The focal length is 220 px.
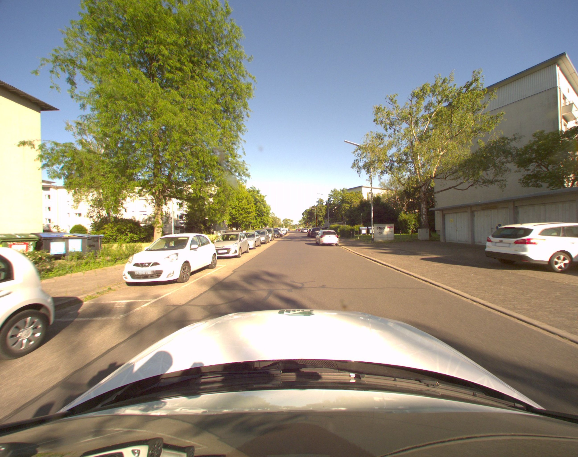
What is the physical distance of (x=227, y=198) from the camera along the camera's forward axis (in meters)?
23.6

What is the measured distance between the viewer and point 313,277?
681 centimetres

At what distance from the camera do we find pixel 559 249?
21.9ft

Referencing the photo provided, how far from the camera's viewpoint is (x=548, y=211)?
33.6 ft

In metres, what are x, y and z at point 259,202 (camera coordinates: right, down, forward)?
(-7.71, -5.65, 49.43)

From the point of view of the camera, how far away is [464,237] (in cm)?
1545

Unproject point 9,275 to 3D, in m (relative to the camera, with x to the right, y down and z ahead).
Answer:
(-3.64, 0.61, 2.78)

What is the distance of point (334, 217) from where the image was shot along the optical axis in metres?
79.5

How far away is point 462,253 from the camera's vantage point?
10.9 metres

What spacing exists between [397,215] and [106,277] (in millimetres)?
41645

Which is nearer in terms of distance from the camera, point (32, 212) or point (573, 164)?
point (573, 164)

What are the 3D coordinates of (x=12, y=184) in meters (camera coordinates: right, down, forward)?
(-22.71, -3.42, 17.50)

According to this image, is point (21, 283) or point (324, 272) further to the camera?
point (324, 272)

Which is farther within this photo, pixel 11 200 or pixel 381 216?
pixel 381 216

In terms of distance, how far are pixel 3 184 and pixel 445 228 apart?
115 ft

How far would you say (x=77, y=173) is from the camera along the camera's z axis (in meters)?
19.7

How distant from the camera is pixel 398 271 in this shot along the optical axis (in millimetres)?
7600

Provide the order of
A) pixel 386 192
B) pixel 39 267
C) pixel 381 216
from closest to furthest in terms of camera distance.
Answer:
pixel 39 267 < pixel 381 216 < pixel 386 192

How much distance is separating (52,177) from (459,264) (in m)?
30.2

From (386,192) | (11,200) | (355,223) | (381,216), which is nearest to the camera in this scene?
(11,200)

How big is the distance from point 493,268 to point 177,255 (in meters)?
10.3

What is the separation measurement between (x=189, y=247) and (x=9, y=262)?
4588 mm

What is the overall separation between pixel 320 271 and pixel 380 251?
7.12 meters
